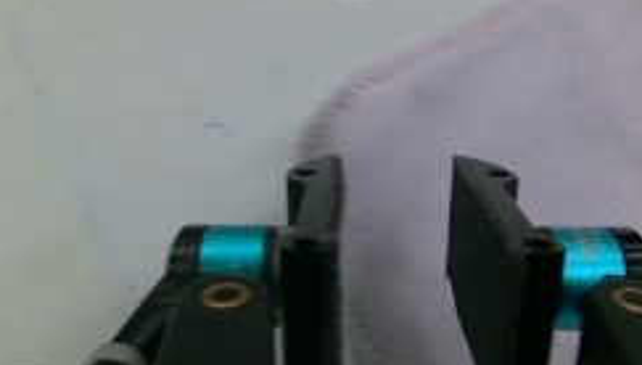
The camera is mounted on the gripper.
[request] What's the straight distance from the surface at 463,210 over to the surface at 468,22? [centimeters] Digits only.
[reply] 8.0
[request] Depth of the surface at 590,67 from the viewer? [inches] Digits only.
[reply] 5.6
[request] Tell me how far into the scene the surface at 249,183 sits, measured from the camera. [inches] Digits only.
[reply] 5.3
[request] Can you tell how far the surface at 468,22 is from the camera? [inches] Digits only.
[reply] 6.0
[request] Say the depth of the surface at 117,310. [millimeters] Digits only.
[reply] 123
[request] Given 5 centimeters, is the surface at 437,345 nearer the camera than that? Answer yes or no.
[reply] No.
